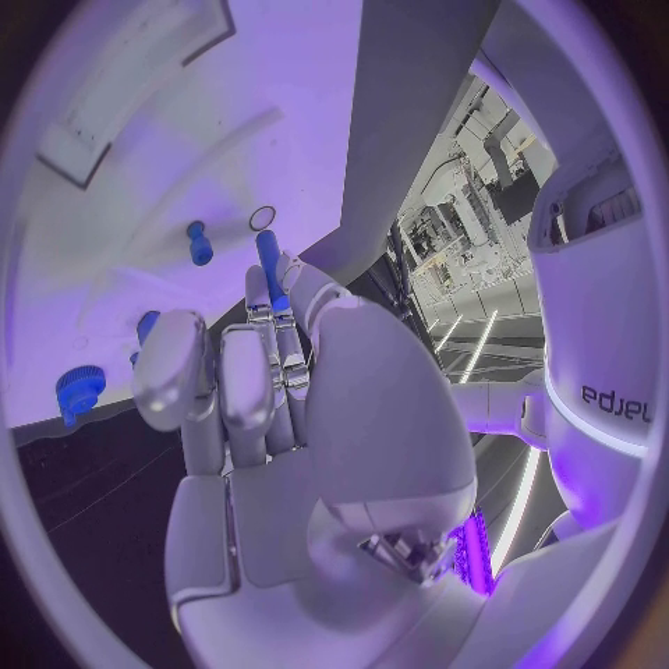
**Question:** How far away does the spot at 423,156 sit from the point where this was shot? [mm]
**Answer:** 189 millimetres

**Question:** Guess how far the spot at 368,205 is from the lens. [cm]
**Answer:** 23.4 centimetres

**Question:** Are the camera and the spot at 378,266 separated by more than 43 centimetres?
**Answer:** yes

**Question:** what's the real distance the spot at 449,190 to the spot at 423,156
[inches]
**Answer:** 102.3 inches

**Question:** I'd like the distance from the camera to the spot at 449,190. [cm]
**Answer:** 188.5 centimetres

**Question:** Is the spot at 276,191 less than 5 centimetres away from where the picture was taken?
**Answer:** no

